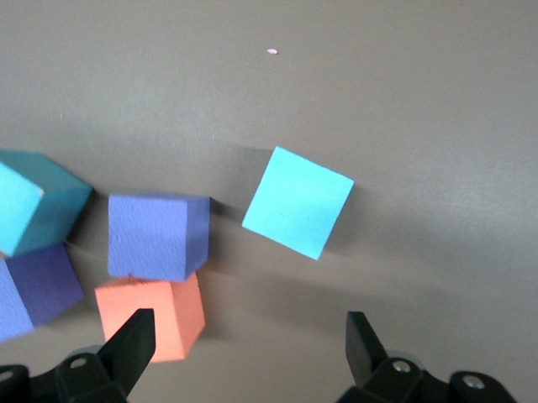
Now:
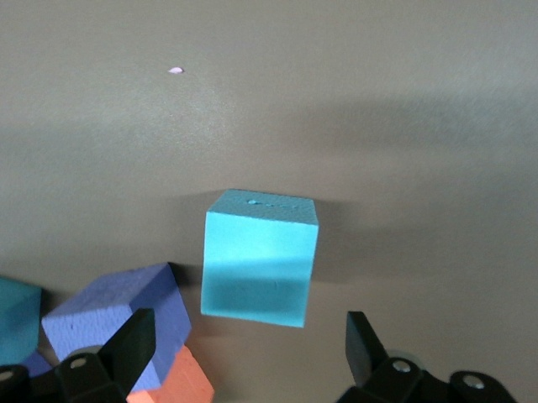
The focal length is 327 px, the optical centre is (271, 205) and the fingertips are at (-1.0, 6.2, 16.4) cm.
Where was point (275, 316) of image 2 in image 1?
[298, 244]
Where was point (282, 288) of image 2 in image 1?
[312, 221]
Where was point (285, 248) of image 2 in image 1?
[325, 191]
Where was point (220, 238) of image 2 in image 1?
[279, 171]
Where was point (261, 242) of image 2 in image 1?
[309, 182]
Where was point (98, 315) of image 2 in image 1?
[159, 204]
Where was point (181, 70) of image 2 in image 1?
[276, 52]
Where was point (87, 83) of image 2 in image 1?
[200, 39]
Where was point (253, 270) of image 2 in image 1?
[294, 202]
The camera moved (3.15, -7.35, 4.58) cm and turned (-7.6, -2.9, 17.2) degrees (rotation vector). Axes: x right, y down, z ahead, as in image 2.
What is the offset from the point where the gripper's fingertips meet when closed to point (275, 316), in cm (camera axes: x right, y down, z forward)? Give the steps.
Match in image 1: (298, 244)
Lens distortion: small
With the camera's turn undone = (298, 244) rotated by (7.6, 2.9, -17.2) degrees = (318, 189)
Parallax in y = 189 − 316 = -127 px
Pixels from centre = 189 − 205 = -16 px
Depth = (focal length × move down − pixels from centre × move ahead) ÷ parallax = (327 × (-7.35) − (-16) × 4.58) ÷ (-127) = (-2403.45 − (-73.28)) ÷ (-127) = -2330.17 ÷ (-127) = 18.3 cm
Right of the camera = (x − centre x) × depth ÷ focal length = (275 − 271) × 18.3 ÷ 327 = 0.2 cm
Down from the camera = (y − centre y) × depth ÷ focal length = (316 − 205) × 18.3 ÷ 327 = 6.2 cm
Offset = (right, down, depth) − fingertips = (0.2, 6.2, 18.3) − (-1.0, 6.2, 16.4) = (1.2, 0.0, 1.9) cm
Between the fingers? no
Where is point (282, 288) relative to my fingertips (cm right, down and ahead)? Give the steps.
Match in image 1: (312, 221)
Lens distortion: small
With the camera's turn undone = (312, 221) rotated by (7.6, 2.9, -17.2) degrees = (325, 163)
Parallax in y = 163 − 288 = -125 px
Pixels from centre = 163 − 205 = -42 px
Depth = (focal length × move down − pixels from centre × move ahead) ÷ parallax = (327 × (-7.35) − (-42) × 4.58) ÷ (-125) = (-2403.45 − (-192.36)) ÷ (-125) = -2211.09 ÷ (-125) = 17.7 cm
Right of the camera = (x − centre x) × depth ÷ focal length = (282 − 271) × 17.7 ÷ 327 = 0.6 cm
Down from the camera = (y − centre y) × depth ÷ focal length = (288 − 205) × 17.7 ÷ 327 = 4.5 cm
Offset = (right, down, depth) − fingertips = (0.6, 4.5, 17.7) − (-1.0, 6.2, 16.4) = (1.6, -1.7, 1.3) cm
Between the fingers? maybe
